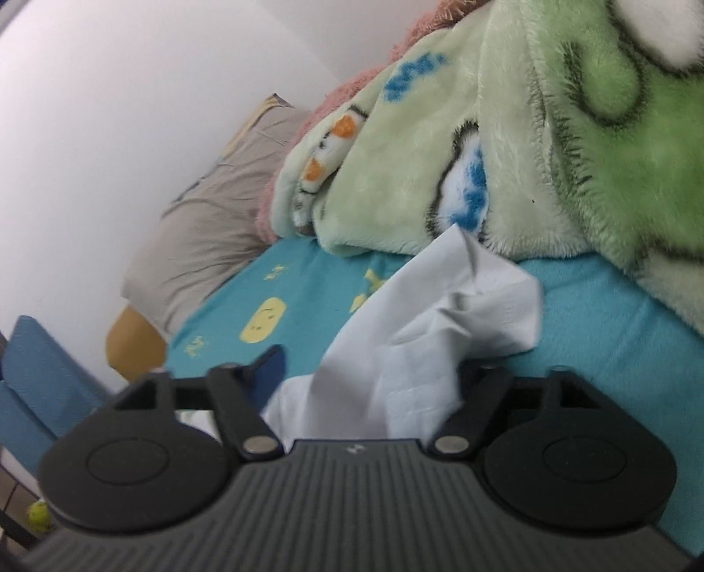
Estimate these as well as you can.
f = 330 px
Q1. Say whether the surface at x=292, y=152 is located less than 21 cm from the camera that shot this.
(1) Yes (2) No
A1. 2

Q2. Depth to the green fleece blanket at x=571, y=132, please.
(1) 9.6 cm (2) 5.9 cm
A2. 1

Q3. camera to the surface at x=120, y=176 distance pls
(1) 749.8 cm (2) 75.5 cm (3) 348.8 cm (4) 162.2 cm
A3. 2

